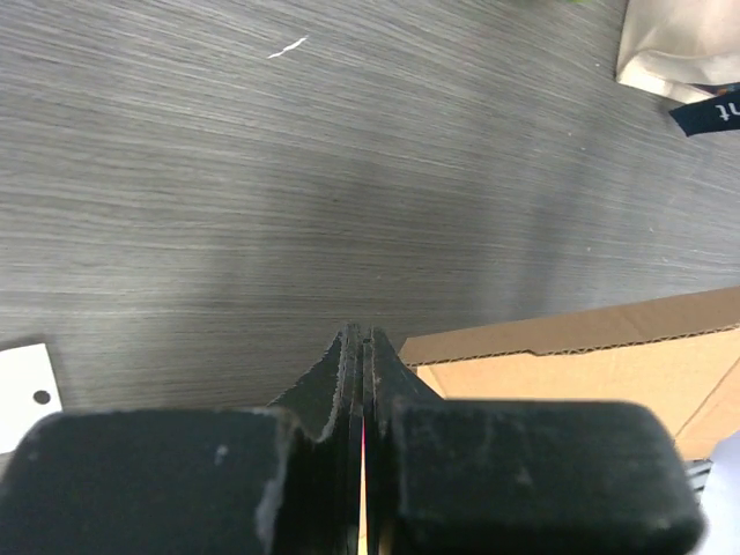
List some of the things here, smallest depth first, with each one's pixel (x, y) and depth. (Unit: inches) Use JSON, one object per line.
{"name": "cardboard box", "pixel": [678, 357], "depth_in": 7.6}
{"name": "white plastic piece", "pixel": [29, 392], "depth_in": 8.6}
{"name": "beige bag", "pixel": [685, 51], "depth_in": 12.7}

